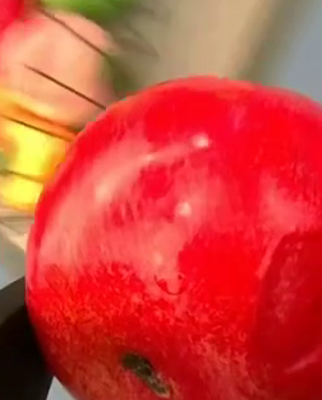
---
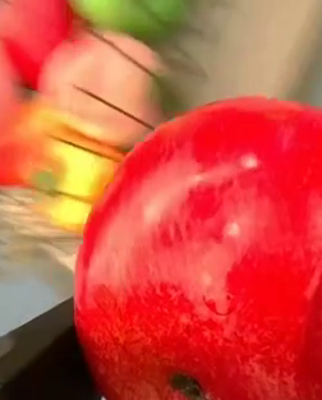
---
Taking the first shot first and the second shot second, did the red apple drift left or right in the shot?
right

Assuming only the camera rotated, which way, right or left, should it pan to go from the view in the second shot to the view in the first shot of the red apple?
right

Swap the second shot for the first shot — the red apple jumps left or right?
left

